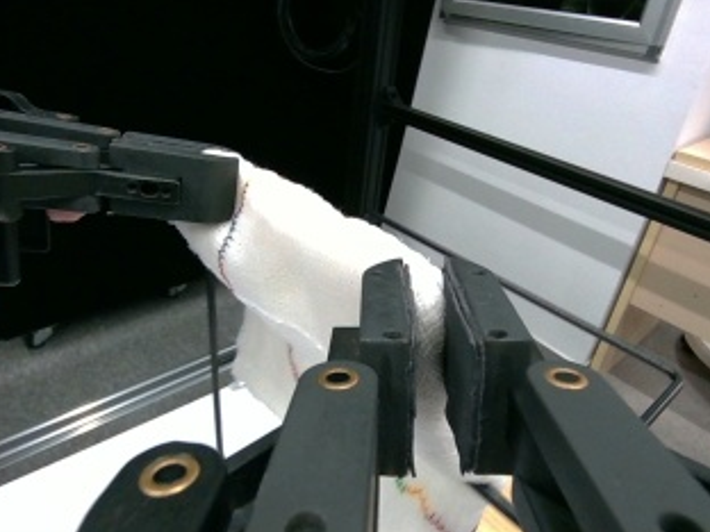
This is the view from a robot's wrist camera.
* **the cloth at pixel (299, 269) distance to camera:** 0.16 meters.
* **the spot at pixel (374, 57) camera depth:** 1.28 meters.
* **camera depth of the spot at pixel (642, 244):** 1.21 meters.
